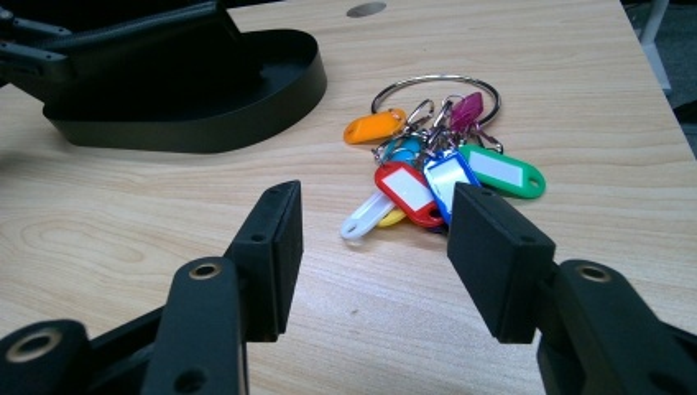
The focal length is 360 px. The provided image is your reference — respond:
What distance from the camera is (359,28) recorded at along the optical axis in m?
0.394

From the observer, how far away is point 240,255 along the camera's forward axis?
0.072 m

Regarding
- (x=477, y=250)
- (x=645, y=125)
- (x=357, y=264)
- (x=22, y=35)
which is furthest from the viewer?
(x=22, y=35)

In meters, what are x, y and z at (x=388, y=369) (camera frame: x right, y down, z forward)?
(0.016, 0.065, 0.135)

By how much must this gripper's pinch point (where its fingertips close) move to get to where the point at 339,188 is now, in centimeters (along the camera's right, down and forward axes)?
(-1.4, -1.2, 10.1)

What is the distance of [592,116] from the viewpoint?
0.699ft

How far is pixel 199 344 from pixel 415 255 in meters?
0.129

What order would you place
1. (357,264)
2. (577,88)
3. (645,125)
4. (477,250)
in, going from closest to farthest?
(477,250) → (357,264) → (645,125) → (577,88)

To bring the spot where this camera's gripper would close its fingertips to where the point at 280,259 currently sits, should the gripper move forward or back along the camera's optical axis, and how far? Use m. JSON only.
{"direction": "back", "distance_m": 0.036}

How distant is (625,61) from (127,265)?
0.349 meters

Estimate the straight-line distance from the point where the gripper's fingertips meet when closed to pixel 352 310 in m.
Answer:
0.061

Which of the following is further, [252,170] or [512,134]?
[252,170]

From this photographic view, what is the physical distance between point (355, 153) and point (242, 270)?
0.169 meters

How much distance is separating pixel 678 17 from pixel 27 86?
2235 mm

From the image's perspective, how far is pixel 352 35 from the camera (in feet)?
1.266

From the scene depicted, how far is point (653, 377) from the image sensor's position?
0.156 feet

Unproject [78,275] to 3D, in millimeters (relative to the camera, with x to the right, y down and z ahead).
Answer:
(-159, 46, 209)

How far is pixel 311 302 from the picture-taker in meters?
0.163

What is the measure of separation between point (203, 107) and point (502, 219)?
0.319 meters

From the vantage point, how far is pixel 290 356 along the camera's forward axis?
0.482ft

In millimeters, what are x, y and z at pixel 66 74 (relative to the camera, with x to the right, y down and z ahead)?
(-216, -94, 272)

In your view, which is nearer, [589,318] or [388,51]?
[589,318]

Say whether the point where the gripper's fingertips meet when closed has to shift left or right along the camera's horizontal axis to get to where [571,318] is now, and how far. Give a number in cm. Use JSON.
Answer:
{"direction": "right", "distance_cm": 3.0}

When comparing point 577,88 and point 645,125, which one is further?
point 577,88

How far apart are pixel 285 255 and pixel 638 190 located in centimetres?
17.7

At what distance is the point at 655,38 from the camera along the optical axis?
1.464 meters

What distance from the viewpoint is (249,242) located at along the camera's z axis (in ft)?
0.236
